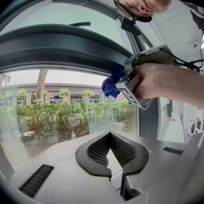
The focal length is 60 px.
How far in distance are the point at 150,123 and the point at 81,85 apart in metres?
0.399

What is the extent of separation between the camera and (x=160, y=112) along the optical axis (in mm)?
230

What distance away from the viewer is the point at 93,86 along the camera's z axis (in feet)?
0.802

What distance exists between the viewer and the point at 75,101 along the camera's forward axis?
21.8 cm

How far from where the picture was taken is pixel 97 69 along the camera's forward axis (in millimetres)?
218

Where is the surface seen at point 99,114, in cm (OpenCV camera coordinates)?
(-1.0, 5.3, 25.7)

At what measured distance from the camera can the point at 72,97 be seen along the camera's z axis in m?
0.214

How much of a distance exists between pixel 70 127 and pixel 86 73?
0.217 m

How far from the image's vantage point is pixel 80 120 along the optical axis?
8.87 inches

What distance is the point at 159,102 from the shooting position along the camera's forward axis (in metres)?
0.230

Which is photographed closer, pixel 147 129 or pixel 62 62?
pixel 62 62

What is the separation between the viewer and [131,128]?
33.0 cm

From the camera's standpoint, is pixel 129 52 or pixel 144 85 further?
pixel 129 52

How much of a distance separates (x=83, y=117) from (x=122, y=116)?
0.634ft

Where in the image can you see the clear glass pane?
(59, 116)

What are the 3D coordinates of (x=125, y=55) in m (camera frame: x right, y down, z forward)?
(0.097, -0.202, 0.206)

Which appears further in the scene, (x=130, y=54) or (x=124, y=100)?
(x=124, y=100)
